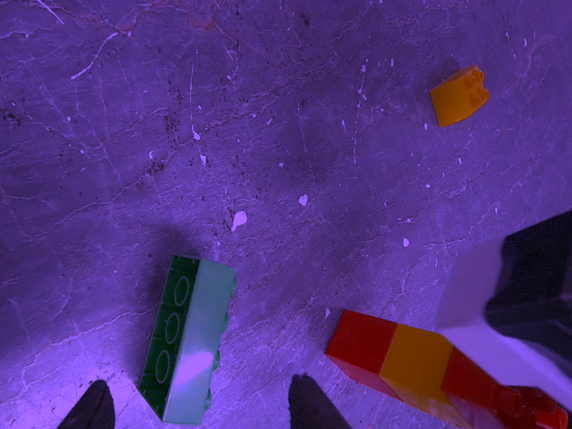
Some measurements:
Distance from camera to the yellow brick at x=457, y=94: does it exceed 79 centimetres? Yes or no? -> No.
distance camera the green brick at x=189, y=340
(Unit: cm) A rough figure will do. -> Its depth is about 14 centimetres.
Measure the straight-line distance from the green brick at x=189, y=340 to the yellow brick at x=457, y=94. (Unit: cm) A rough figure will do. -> Straight line: 30 centimetres.
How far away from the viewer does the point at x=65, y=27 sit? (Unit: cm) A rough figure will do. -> Depth: 14 centimetres.
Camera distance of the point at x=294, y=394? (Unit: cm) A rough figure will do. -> I'd say 10 centimetres.
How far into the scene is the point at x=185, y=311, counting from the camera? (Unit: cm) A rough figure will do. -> It's about 15 centimetres away.
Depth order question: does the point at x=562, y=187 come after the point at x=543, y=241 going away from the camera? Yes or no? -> Yes.
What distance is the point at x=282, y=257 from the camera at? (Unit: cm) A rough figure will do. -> Somewhere near 22 centimetres.
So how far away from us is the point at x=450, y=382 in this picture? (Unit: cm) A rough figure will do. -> 19 centimetres.
